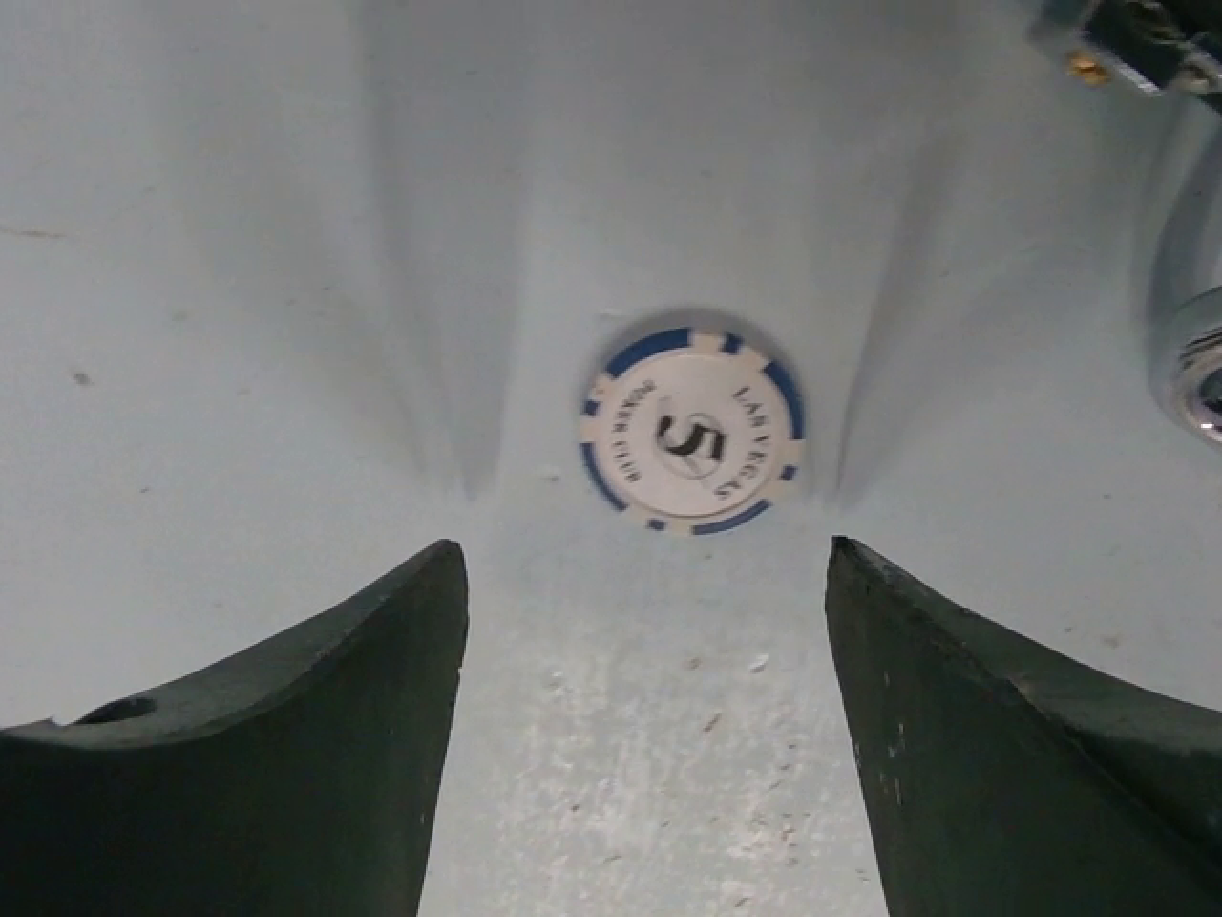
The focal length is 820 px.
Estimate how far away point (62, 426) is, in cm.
15.2
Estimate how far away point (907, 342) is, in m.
0.140
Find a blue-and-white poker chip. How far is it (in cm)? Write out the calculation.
Pixel: (694, 409)
Edge pixels: (583, 413), (802, 450)
Size in the image = √((802 − 583)² + (450 − 413)²) = 222 px
True size ≈ 4.0 cm
Distance from the camera = focal length × true size ÷ size in the image = 820 × 4.0 ÷ 222 = 14.8 cm
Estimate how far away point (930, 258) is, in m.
0.133
